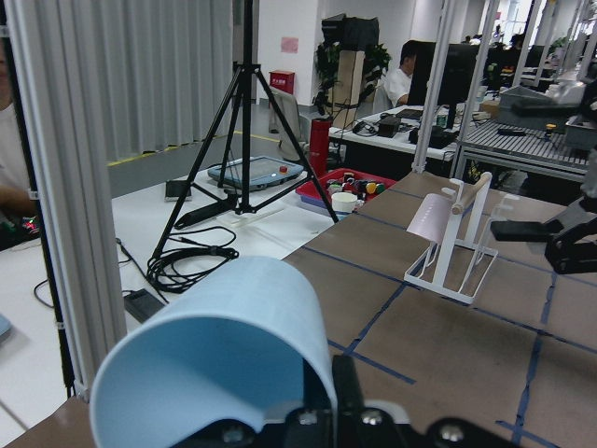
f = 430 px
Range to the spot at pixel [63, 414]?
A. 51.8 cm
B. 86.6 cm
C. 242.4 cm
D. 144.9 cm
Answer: A
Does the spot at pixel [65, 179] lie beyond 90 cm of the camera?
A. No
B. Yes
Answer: A
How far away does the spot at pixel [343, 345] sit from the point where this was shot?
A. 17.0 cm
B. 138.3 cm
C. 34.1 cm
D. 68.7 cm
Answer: D
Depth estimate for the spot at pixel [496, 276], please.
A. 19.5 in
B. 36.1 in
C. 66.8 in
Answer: B
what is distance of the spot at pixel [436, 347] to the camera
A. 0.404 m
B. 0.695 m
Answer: B
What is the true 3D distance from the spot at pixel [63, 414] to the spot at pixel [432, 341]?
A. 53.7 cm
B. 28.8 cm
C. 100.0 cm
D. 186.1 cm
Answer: A
